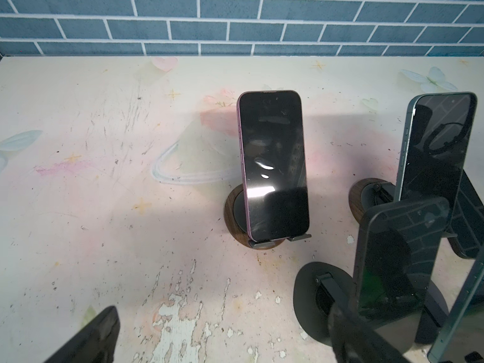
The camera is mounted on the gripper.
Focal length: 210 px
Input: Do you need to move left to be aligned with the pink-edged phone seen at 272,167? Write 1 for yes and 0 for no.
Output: 0
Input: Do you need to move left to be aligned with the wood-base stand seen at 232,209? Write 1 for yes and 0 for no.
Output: 0
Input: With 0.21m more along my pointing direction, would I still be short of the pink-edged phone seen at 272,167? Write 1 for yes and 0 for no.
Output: 0
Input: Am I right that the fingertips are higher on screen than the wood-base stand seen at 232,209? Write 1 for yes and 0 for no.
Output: 0
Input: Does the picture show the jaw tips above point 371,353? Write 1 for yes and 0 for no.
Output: 1
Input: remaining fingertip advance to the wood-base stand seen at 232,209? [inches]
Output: 7.4
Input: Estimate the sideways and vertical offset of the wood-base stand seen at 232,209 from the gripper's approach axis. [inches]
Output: right: 0.7, then down: 2.5
